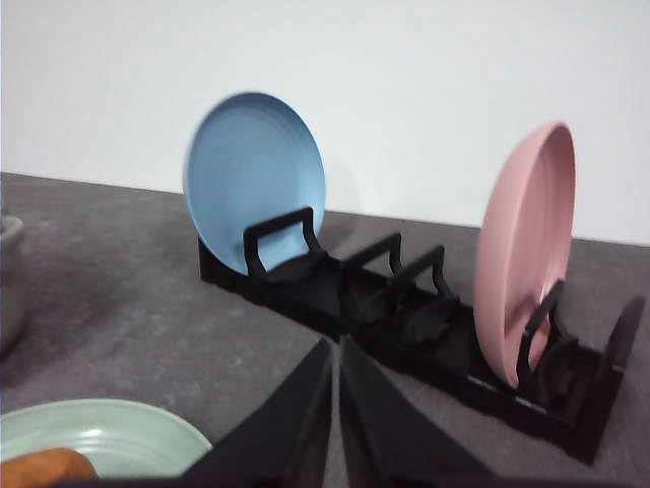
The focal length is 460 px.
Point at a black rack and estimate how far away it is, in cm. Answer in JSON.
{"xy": [413, 329], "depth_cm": 40.0}
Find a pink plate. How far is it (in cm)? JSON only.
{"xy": [524, 241], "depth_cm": 38.6}
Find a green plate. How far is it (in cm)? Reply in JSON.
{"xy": [134, 439], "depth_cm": 29.1}
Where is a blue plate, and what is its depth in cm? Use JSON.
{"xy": [254, 165], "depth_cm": 51.7}
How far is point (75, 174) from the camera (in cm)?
85.7
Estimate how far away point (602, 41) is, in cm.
60.3
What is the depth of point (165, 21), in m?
0.72
